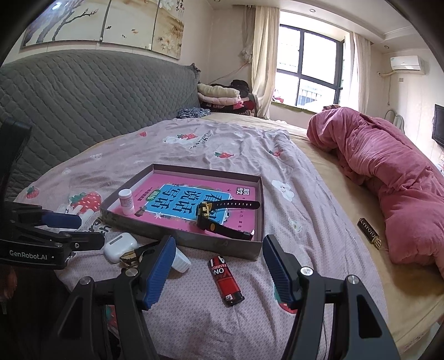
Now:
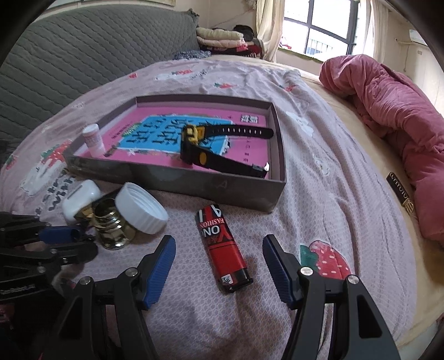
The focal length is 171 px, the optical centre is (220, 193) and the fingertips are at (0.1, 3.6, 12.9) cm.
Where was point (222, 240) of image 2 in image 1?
[225, 276]
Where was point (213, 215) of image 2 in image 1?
[219, 262]
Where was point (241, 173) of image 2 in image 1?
[236, 237]
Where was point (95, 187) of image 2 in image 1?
[133, 239]
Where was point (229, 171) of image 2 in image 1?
[229, 236]
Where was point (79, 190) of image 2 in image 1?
[120, 239]
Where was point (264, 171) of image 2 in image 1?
[250, 235]
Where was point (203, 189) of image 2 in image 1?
[212, 246]
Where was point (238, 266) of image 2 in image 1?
[235, 289]
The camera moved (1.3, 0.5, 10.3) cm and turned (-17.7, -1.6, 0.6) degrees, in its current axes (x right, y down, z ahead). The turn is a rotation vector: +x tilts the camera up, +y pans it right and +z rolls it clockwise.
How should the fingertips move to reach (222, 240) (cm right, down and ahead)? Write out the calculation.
Same point in image 1: (225, 276)
Lens distortion: too large to triangulate
Depth by eye ≈ 13.5 cm
Right of the camera = (x − centre x) × depth ÷ focal length = (222 − 220) × 13.5 ÷ 171 = 0.2 cm
Down from the camera = (y − centre y) × depth ÷ focal length = (240 − 193) × 13.5 ÷ 171 = 3.7 cm
From the fingertips = (right, down, depth) − fingertips = (0.2, 3.7, 13.5) − (0.1, 3.6, 12.9) = (0.1, 0.1, 0.6) cm
Between the fingers? maybe
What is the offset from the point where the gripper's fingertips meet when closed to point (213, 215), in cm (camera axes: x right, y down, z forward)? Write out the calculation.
Same point in image 1: (219, 262)
Lens distortion: too large to triangulate
Depth by eye ≈ 15.2 cm
Right of the camera = (x − centre x) × depth ÷ focal length = (213 − 220) × 15.2 ÷ 171 = -0.6 cm
Down from the camera = (y − centre y) × depth ÷ focal length = (215 − 193) × 15.2 ÷ 171 = 2.0 cm
From the fingertips = (right, down, depth) − fingertips = (-0.6, 2.0, 15.2) − (0.1, 3.6, 12.9) = (-0.7, -1.6, 2.3) cm
Between the fingers? no
